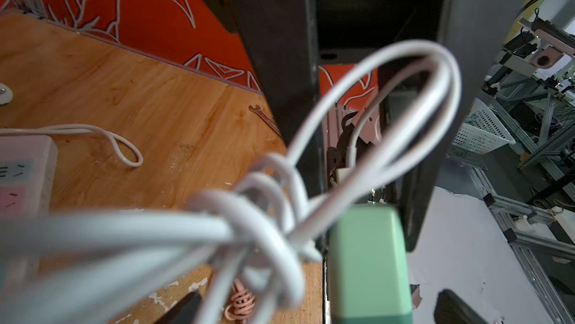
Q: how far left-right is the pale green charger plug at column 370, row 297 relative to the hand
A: right 16mm
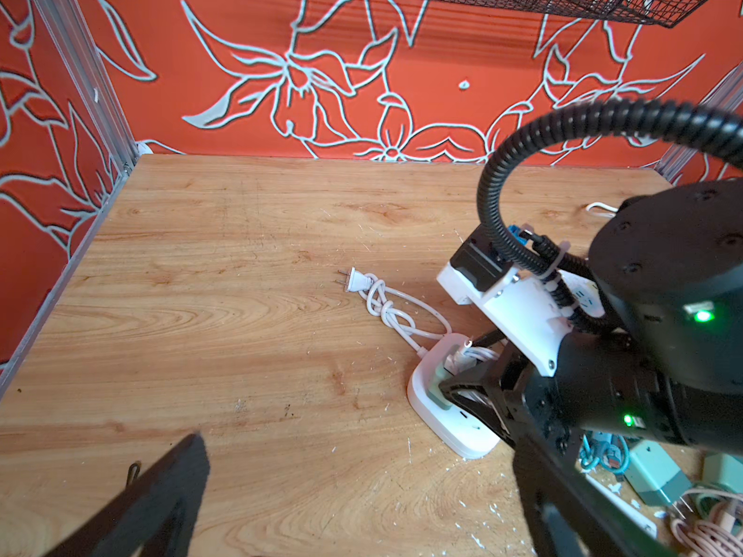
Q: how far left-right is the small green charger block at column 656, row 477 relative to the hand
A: right 278mm
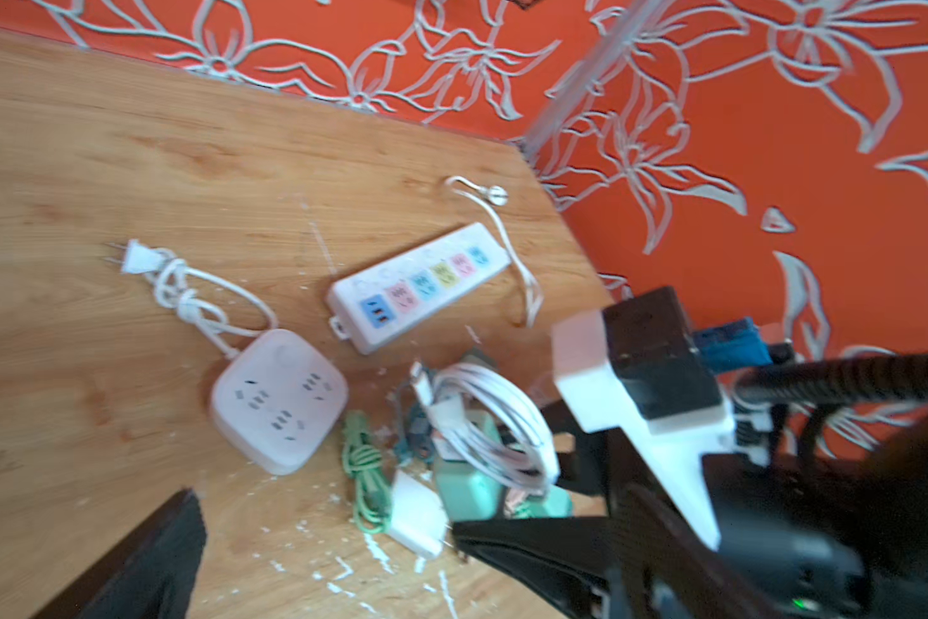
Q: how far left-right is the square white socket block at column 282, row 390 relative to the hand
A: left 107mm
